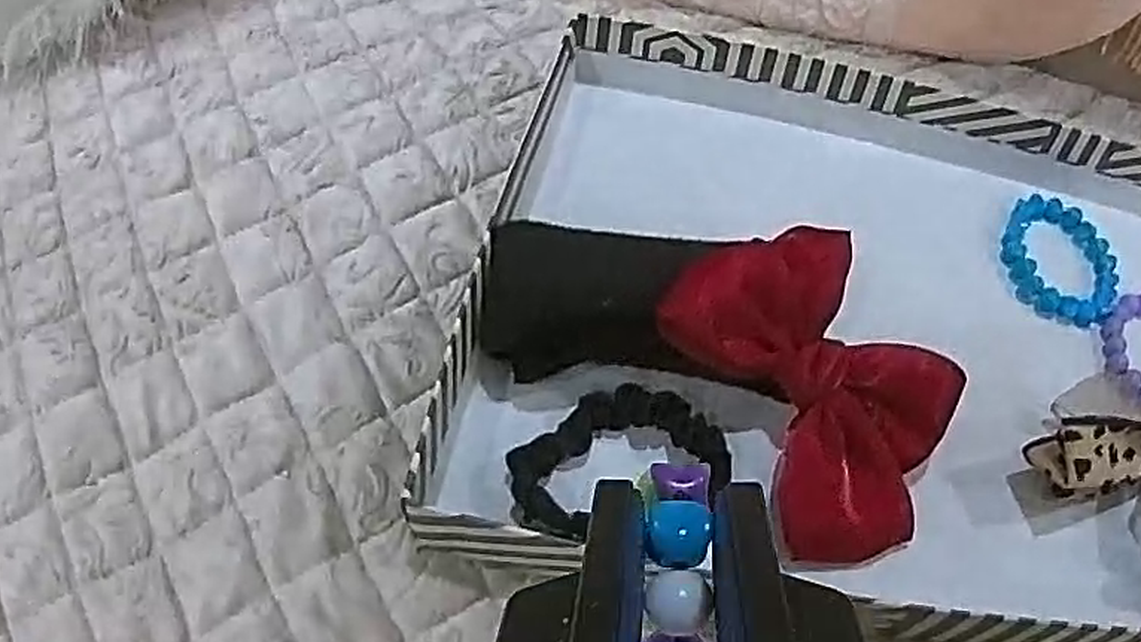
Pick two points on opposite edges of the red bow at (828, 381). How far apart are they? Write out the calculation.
True span ≈ 10.6 cm
Opposite edges: (746, 242), (912, 521)
Apparent span = sqrt((912 - 746)^2 + (521 - 242)^2) = 325 px
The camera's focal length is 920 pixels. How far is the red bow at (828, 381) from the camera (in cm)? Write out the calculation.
Depth = focal length * true span / apparent span = 920 * 10.6 / 325 = 30.0 cm
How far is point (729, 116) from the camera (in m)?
0.401
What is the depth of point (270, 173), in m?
0.358
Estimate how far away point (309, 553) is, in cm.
26.5
